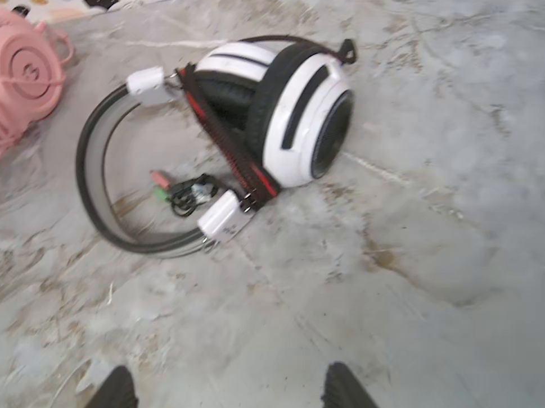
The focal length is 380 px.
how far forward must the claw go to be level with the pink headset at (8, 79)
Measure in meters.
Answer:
0.333 m
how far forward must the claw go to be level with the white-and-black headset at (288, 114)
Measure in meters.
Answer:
0.178 m
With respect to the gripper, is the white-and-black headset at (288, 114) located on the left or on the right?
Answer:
right
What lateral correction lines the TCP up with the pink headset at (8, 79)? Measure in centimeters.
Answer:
left: 22.6 cm
